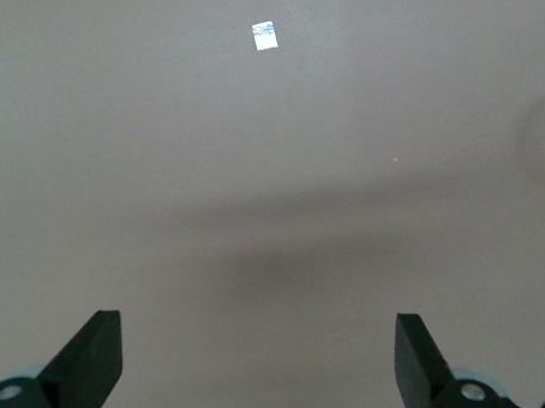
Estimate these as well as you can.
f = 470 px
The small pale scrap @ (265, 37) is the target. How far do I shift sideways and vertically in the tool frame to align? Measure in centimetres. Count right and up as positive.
-1.7, 15.4
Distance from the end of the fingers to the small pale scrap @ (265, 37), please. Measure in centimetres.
41.6
